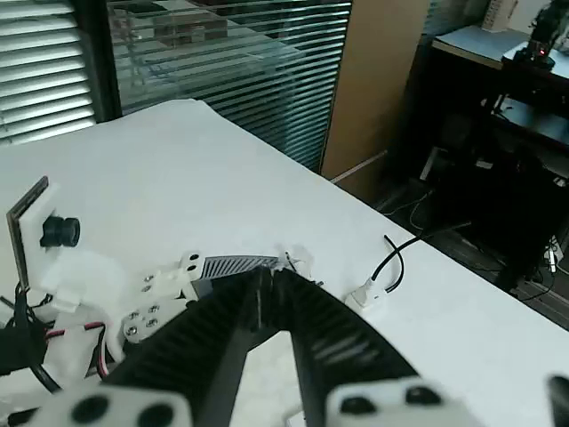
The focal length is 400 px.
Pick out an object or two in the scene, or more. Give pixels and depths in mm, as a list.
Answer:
- plug [368,294]: 503 mm

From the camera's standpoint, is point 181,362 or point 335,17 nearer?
point 181,362

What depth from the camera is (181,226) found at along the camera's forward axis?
575 mm

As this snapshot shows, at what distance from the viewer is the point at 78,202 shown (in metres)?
0.590

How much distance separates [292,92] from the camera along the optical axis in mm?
1331

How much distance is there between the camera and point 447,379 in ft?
1.442

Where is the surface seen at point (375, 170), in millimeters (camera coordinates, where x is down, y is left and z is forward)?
(-173, -450, 1887)

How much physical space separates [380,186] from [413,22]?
81.9cm

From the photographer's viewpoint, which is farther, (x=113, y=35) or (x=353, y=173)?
(x=353, y=173)

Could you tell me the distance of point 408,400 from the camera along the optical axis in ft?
0.247

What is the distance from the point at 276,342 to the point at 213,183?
29.6 centimetres

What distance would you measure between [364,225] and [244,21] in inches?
28.29

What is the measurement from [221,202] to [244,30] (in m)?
0.650

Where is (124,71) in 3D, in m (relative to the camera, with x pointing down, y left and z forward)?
(-0.302, 0.345, 0.902)

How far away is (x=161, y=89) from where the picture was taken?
1002 millimetres

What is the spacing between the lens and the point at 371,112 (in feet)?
5.151

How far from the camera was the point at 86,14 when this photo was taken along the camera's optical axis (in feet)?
2.425

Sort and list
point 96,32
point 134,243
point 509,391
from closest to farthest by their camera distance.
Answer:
1. point 509,391
2. point 134,243
3. point 96,32
